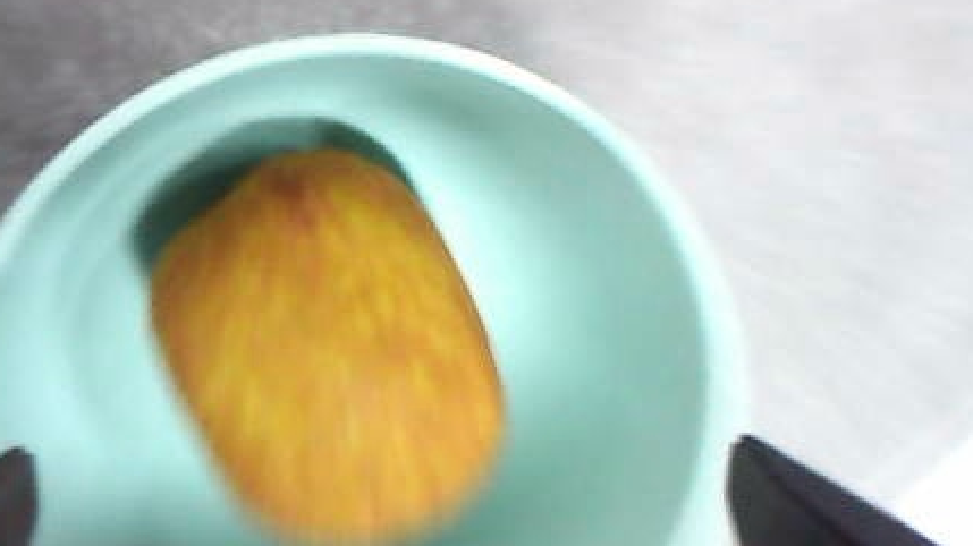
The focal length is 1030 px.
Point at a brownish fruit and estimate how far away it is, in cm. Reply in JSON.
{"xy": [316, 325], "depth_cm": 16.6}
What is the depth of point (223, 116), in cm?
18.5
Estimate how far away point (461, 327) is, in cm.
17.8
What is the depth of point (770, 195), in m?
0.221
